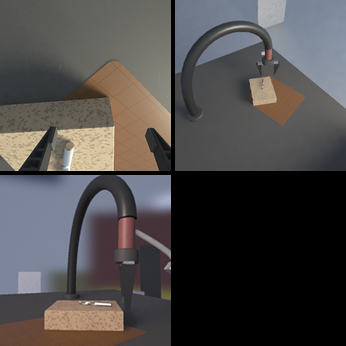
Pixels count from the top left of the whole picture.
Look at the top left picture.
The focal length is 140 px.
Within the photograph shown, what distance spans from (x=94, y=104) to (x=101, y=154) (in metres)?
0.063

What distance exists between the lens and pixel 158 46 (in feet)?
0.435

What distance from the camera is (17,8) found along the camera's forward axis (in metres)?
0.116

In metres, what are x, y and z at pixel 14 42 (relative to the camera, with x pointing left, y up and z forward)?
(0.068, 0.041, 0.133)

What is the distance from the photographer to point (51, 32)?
0.127 meters

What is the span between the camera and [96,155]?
17.1 cm

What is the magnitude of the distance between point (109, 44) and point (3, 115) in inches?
5.76

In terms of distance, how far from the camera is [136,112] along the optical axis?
0.615 ft

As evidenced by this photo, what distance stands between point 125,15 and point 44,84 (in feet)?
0.362

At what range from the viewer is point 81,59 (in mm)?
143

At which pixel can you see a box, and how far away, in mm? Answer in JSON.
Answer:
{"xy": [72, 125], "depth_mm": 143}

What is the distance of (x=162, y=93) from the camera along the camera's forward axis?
0.547 ft

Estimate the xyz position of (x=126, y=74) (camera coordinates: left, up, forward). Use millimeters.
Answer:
(-45, 12, 152)

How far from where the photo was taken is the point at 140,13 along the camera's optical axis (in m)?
0.116

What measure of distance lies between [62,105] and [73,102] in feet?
0.045

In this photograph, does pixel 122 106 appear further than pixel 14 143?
Yes
